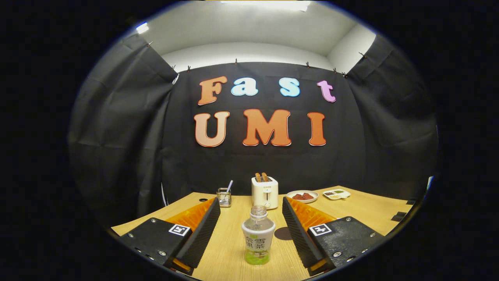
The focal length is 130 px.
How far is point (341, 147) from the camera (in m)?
0.895
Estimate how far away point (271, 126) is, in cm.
89.4
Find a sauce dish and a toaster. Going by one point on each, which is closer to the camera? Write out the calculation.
Sauce dish: pixel (337, 194), depth ≈ 59.0 cm
Toaster: pixel (265, 192), depth ≈ 53.3 cm
Depths: 53.3 < 59.0
Closer: toaster
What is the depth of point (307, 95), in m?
0.967
